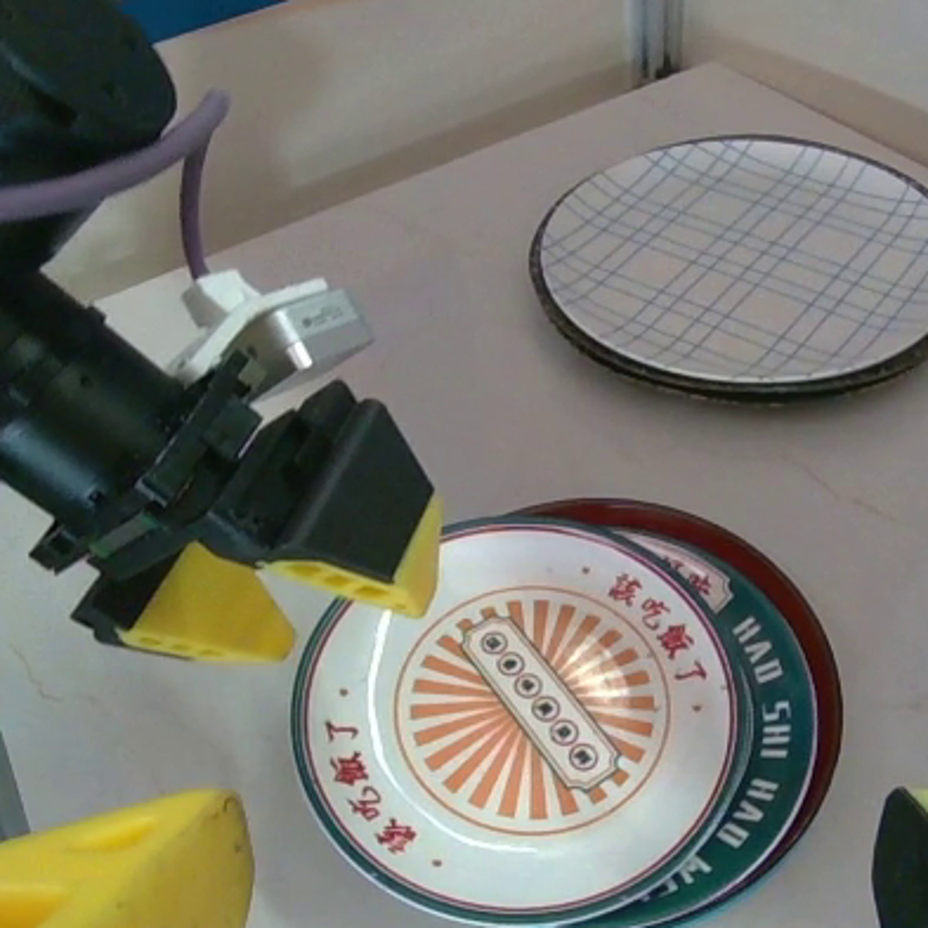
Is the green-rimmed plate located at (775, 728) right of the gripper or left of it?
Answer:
Right.
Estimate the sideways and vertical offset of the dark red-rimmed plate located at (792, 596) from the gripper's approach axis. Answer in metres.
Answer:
0.102 metres to the right, 0.148 metres down.
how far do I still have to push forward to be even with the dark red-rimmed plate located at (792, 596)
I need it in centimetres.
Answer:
28.1 centimetres.
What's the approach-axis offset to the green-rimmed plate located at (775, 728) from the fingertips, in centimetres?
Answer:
22.1 centimetres.
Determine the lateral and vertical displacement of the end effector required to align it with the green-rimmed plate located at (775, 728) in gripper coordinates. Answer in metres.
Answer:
0.085 metres to the right, 0.172 metres down.
